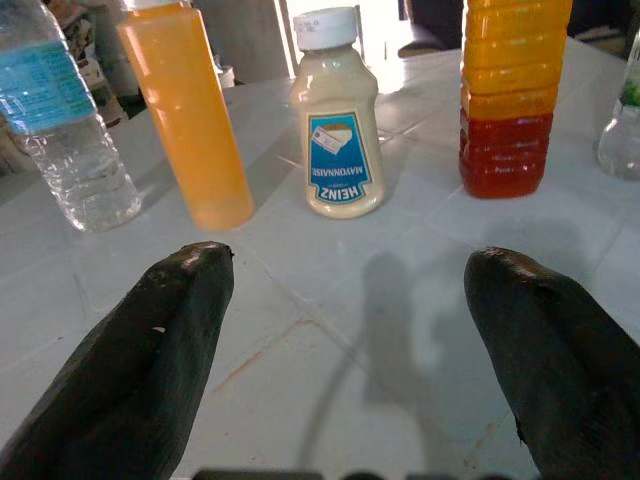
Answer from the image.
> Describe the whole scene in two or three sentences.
Several bottles stand in a loose row on a pale, tile-patterned surface, including a clear one with a blue label, an orange one, a Heinz mayonnaise bottle and one with layered orange and red contents. Two dark gripper fingers reach in from the lower corners. Bright light comes from the background, and shadows fall across the surface.
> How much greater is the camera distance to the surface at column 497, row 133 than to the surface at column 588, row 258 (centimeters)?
3.6
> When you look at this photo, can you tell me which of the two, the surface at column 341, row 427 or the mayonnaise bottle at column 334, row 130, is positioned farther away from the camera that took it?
mayonnaise bottle at column 334, row 130
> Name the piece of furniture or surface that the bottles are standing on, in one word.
Table
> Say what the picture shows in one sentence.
The picture shows a gripper's two dark fingers open in front of a row of bottles, with a Heinz mayonnaise bottle near the middle.
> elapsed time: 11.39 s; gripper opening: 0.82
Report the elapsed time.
11.39 s
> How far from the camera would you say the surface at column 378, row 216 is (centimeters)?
29.5
